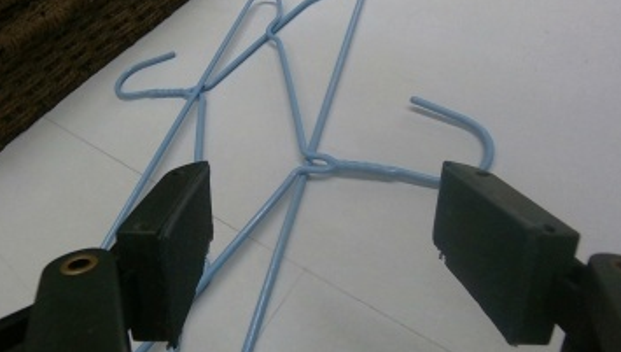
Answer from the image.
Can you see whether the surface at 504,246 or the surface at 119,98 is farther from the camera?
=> I think the surface at 119,98.
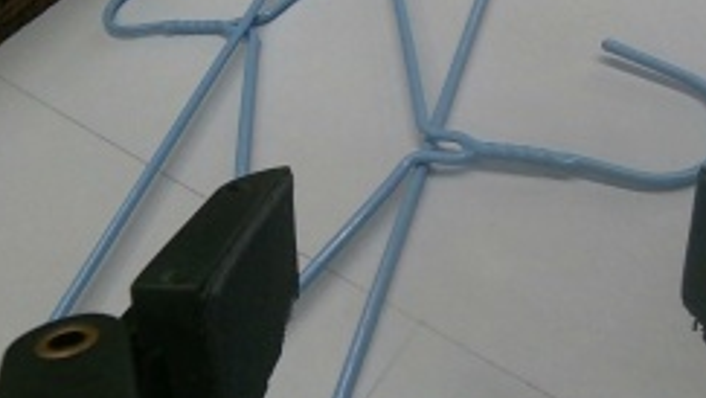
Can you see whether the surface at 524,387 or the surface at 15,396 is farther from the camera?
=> I think the surface at 524,387.
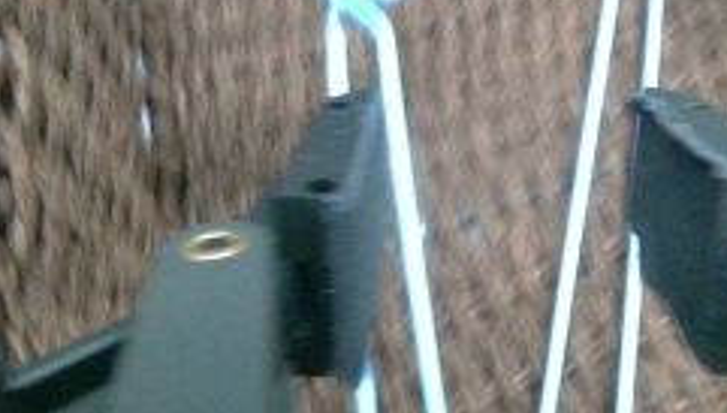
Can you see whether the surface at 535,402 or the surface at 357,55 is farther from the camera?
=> I think the surface at 357,55.
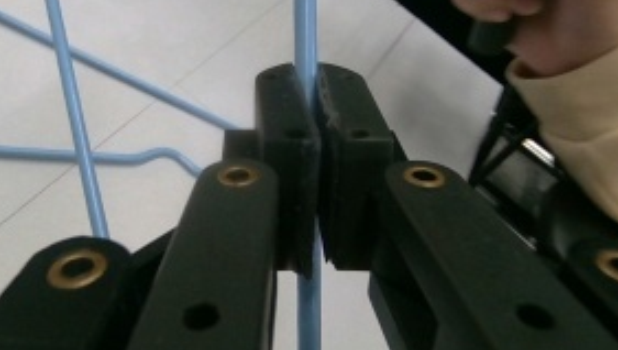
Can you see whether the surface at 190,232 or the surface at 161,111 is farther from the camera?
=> I think the surface at 161,111.
